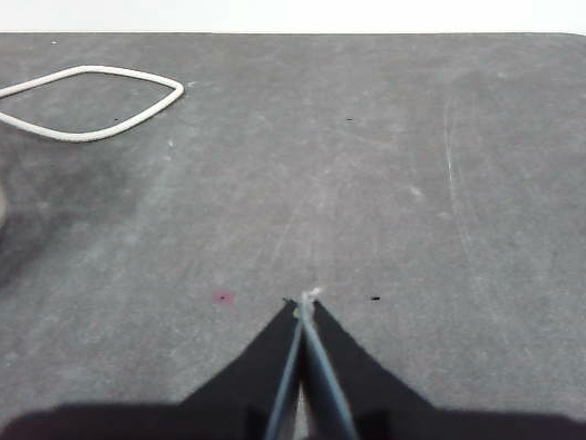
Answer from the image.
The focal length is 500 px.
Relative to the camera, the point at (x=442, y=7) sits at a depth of 685 millimeters.
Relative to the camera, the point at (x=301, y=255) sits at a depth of 325 millimeters.
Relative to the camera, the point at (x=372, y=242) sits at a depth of 335 millimeters.
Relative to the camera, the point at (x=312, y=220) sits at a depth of 355 millimeters.
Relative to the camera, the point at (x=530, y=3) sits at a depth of 679 millimeters.
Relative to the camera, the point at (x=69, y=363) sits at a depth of 260 millimeters.
